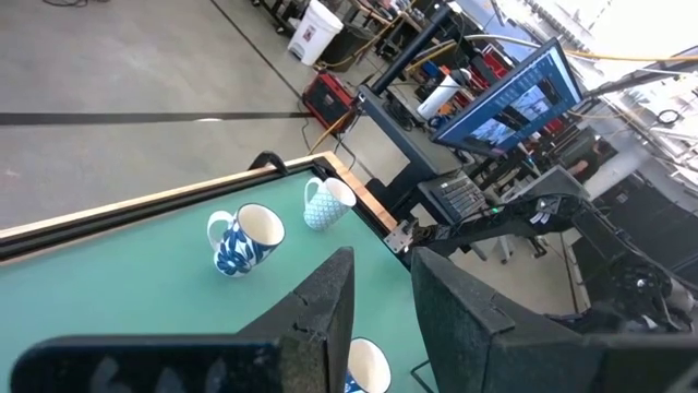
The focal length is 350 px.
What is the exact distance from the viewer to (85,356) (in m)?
0.04

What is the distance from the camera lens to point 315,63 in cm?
415.7

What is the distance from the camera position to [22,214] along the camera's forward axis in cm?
121.7

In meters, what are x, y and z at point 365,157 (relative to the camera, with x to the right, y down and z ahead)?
(0.123, -0.376, 3.168)

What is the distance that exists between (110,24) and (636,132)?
5.48 metres

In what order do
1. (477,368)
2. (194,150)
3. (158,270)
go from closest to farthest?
(477,368), (158,270), (194,150)

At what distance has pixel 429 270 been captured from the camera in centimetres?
8.8

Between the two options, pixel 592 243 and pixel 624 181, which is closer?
pixel 592 243

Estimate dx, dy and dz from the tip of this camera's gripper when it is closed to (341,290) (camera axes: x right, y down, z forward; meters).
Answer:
(-0.012, 0.000, -0.035)

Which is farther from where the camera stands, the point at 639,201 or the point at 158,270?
the point at 639,201

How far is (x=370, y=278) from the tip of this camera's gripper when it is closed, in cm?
71.1

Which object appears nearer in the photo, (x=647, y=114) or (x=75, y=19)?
(x=75, y=19)

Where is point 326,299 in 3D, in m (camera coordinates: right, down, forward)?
(-0.005, 0.020, 0.071)

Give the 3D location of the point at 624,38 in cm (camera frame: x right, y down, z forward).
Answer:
(311.0, -183.8, 398.9)

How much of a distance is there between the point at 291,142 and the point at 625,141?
4.24 m

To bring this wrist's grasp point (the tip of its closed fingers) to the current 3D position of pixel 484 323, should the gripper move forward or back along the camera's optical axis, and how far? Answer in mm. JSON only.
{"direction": "back", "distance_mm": 48}

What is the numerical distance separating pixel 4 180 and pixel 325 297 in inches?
67.69

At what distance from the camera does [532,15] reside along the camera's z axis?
459.3cm

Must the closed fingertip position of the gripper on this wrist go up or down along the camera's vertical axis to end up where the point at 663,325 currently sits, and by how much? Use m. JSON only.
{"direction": "down", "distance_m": 0.131}

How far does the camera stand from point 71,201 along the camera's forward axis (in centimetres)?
135.3

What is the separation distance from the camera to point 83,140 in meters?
1.56

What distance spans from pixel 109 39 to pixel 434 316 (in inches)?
107.68

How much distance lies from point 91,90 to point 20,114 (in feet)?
1.26

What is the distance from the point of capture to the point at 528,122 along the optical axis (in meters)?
1.34

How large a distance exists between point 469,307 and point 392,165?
3385 millimetres

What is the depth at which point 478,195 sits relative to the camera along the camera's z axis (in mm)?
1523

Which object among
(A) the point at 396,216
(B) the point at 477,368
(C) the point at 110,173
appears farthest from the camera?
(C) the point at 110,173
